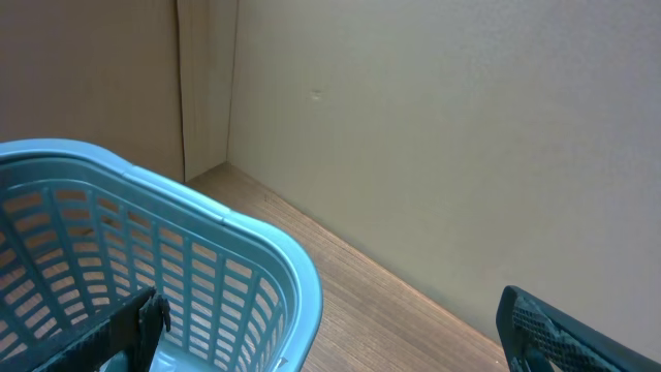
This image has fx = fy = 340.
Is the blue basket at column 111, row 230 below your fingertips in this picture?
No
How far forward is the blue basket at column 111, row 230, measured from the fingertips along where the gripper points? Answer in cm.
Around 20.5 cm
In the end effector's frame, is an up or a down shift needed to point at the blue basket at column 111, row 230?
Down
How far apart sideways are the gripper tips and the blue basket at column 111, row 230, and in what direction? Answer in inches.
Left: 8.5 in
